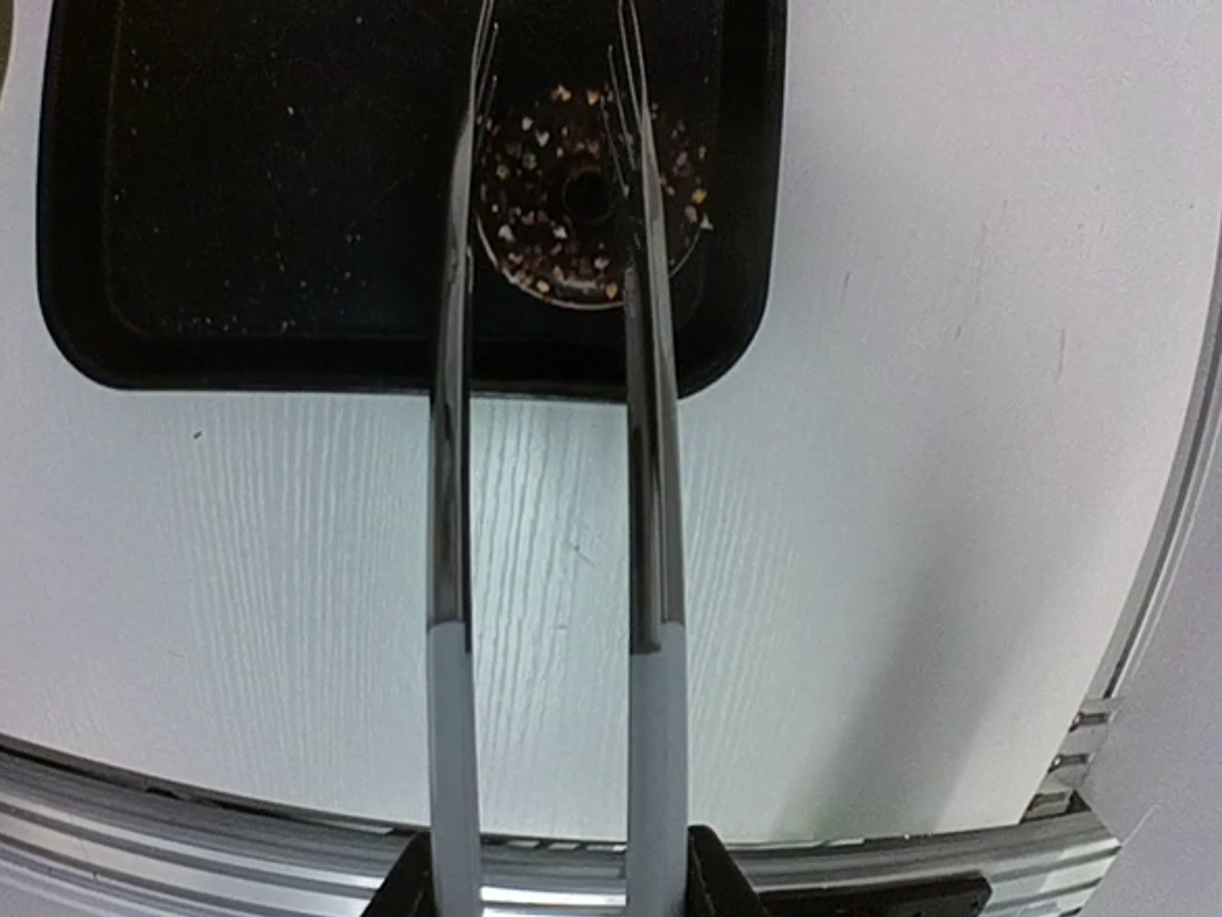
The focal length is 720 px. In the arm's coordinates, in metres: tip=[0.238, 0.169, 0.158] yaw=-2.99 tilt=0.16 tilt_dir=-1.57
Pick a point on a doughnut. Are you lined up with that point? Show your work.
Doughnut: at (589, 198)
Where the gripper would land: (551, 509)
Offset right in the image ≈ 0.011 m
Offset up in the image ≈ 0.101 m
Image right, in the arm's axes = (cos(yaw), sin(yaw)) = (cos(-2.99), sin(-2.99)) = (-0.989, -0.151)
Image up, in the arm's axes = (-sin(yaw), cos(yaw)) = (0.151, -0.989)
Move = offset right × image right + offset up × image up = 0.011 × (-0.989, -0.151) + 0.101 × (0.151, -0.989) = (0.004, -0.102) m
New position = tip + move = (0.238, 0.169) + (0.004, -0.102) = (0.242, 0.067) m
Length of the move = √(0.004² + (-0.102)²) = 0.102 m
Lined up (within 0.02 m)? 0.102 ≥ 0.02, so no
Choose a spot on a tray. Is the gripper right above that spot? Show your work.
Tray: at (233, 250)
Where the gripper would land: (551, 509)
Offset right in the image ≈ -0.106 m
Offset up in the image ≈ 0.095 m
Image right, in the arm's axes = (cos(yaw), sin(yaw)) = (cos(-2.99), sin(-2.99)) = (-0.989, -0.151)
Image up, in the arm's axes = (-sin(yaw), cos(yaw)) = (0.151, -0.989)
Move = offset right × image right + offset up × image up = -0.106 × (-0.989, -0.151) + 0.095 × (0.151, -0.989) = (0.119, -0.078) m
New position = tip + move = (0.238, 0.169) + (0.119, -0.078) = (0.357, 0.091) m
Length of the move = √(0.119² + (-0.078)²) = 0.142 m
Lined up (within 0.02 m)? 0.142 ≥ 0.02, so no
